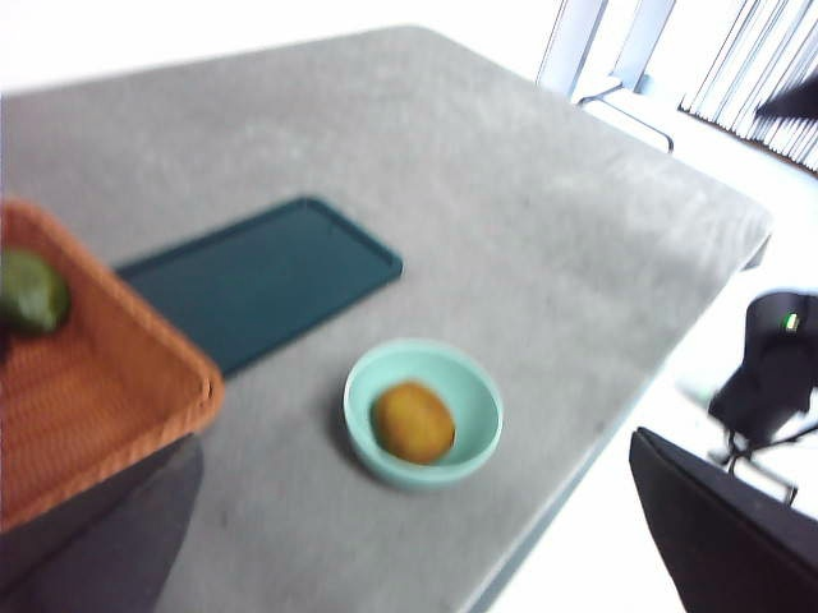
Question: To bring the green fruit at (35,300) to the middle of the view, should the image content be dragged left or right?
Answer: right

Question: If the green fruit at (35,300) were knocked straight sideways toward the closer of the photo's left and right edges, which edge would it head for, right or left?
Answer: left

